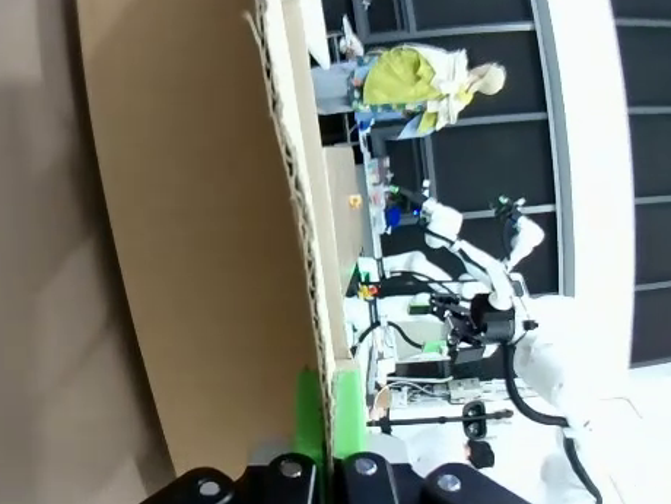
From where this photo was taken, how far away is pixel column 527, row 203? (in feet) approx. 15.9 feet
What depth does the camera see pixel column 448, row 73 at? (in feet) approx. 9.7 feet
What's the depth of pixel column 495, row 164 in this frame? (in feet) approx. 15.8 feet
